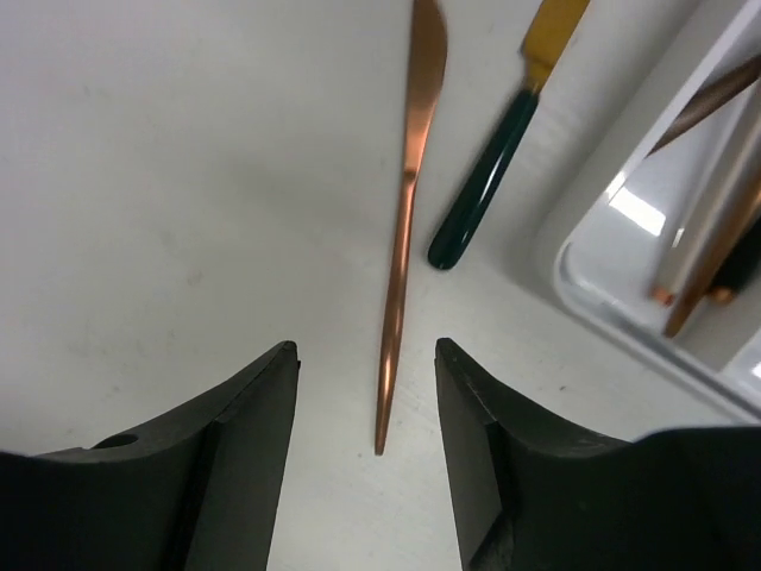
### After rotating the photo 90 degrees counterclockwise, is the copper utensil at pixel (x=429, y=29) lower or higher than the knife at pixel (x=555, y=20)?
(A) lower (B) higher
A

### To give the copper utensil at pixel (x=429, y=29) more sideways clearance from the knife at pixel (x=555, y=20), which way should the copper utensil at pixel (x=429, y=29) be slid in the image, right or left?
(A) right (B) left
B

